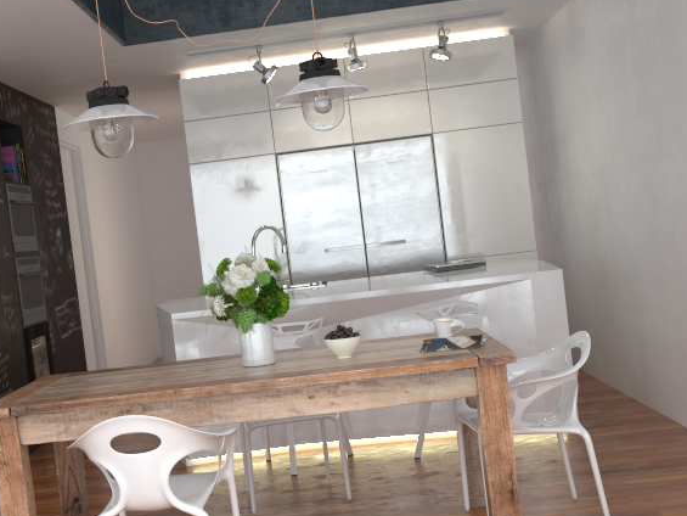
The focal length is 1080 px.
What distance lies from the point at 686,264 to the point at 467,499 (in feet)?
5.82

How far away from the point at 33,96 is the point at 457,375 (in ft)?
17.5

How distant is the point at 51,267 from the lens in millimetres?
7998

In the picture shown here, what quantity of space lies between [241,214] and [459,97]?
1756mm

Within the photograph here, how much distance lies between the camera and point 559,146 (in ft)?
25.9

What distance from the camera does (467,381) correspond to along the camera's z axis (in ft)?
12.4

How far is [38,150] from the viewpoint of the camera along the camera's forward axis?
26.3 ft

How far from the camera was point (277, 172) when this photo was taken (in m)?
7.87

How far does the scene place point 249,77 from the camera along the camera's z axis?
25.5 ft

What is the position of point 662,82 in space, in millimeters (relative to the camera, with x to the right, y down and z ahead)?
(1555, -862, 5505)

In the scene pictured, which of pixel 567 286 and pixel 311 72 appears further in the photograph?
pixel 567 286

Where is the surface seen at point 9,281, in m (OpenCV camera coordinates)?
(-2.18, 0.15, 6.88)

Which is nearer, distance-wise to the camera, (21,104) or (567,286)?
(21,104)

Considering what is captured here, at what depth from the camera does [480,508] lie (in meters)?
4.55

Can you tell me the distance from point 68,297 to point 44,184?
944mm

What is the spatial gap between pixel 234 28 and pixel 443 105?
6.16 feet

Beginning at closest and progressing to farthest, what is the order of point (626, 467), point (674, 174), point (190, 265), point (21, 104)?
point (626, 467), point (674, 174), point (21, 104), point (190, 265)

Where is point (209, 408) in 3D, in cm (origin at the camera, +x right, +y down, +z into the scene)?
(-47, 53, 378)

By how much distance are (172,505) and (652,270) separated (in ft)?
11.3

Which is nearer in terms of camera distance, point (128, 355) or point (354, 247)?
point (354, 247)

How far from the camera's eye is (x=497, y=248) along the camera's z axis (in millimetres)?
7830

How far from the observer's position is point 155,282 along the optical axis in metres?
12.4

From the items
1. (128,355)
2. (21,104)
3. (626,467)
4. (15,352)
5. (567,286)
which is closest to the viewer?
(626,467)
